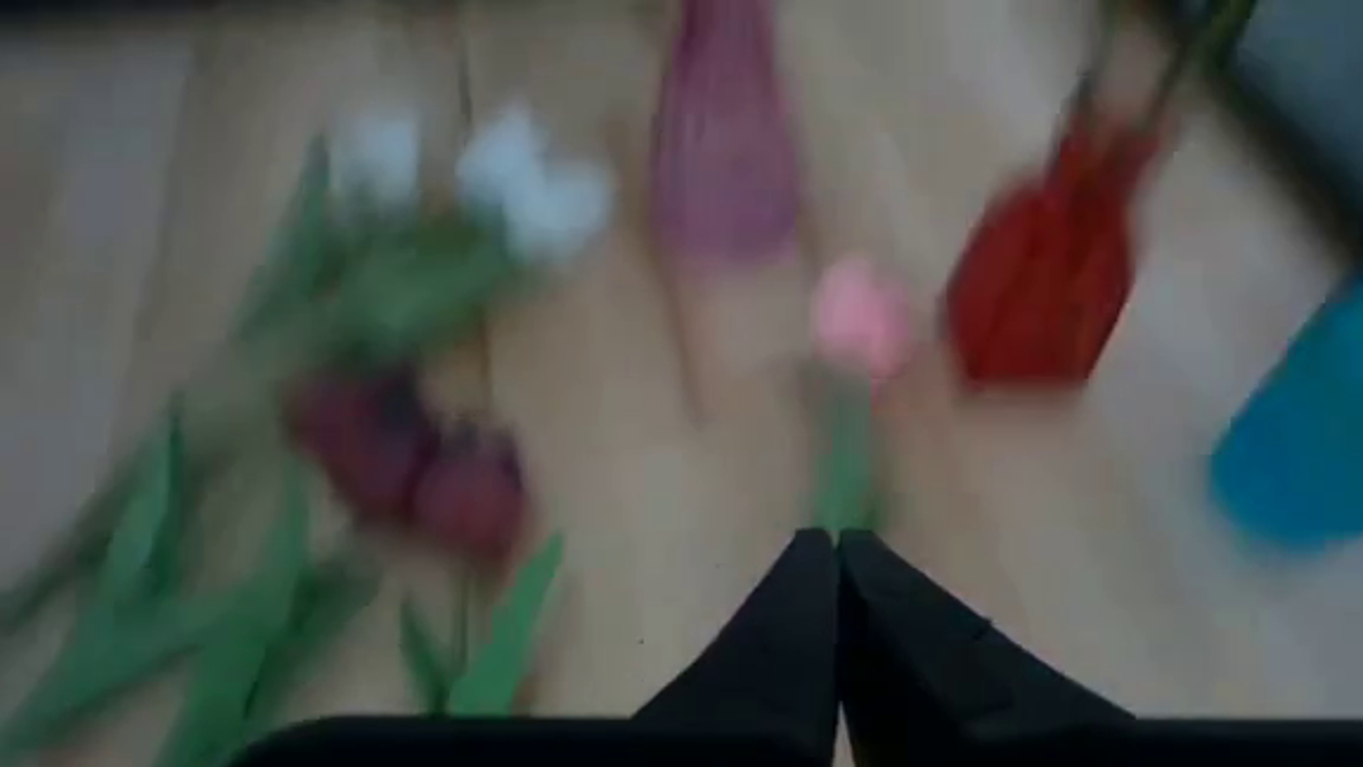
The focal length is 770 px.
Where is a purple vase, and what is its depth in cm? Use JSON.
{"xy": [722, 143], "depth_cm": 29.8}
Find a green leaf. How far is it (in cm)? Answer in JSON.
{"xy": [481, 697], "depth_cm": 22.3}
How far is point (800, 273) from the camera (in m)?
0.326
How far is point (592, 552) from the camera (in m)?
0.258
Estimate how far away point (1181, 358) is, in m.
0.308
